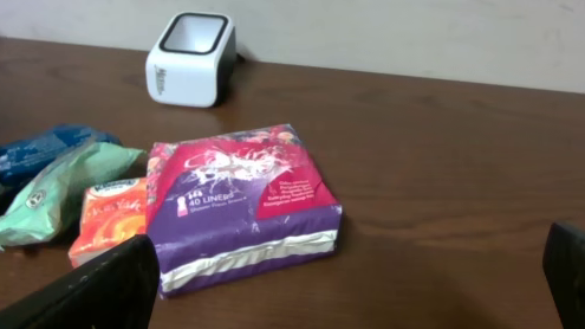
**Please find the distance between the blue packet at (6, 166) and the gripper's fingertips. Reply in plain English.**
The distance separating the blue packet at (6, 166) from the fingertips is 35.5 cm.

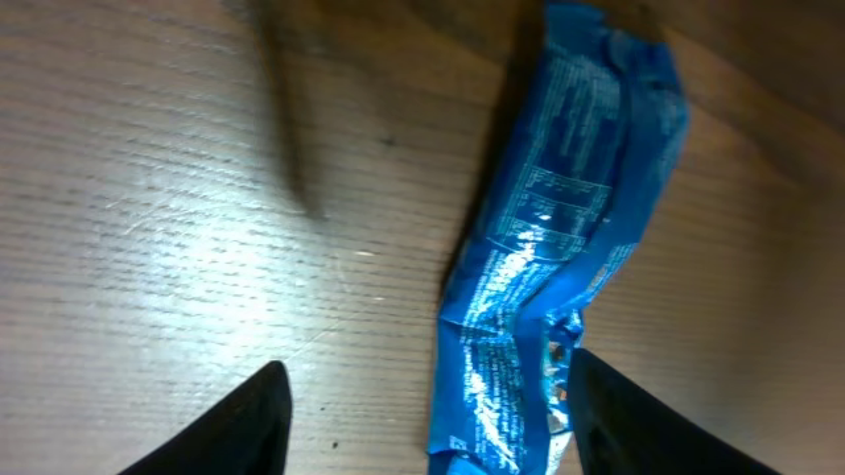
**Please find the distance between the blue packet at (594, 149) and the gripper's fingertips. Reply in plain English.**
The distance separating the blue packet at (594, 149) from the fingertips is 7.3 cm.

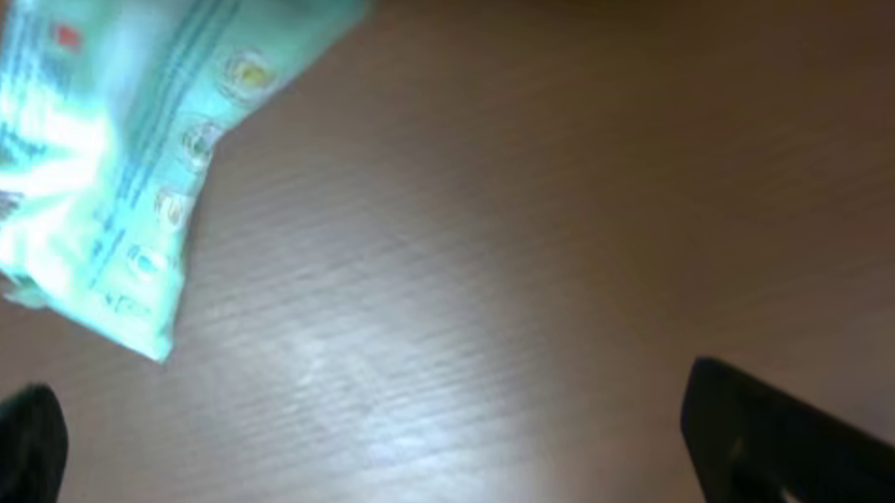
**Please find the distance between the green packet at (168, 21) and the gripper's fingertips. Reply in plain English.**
The distance separating the green packet at (168, 21) from the fingertips is 9.3 cm.

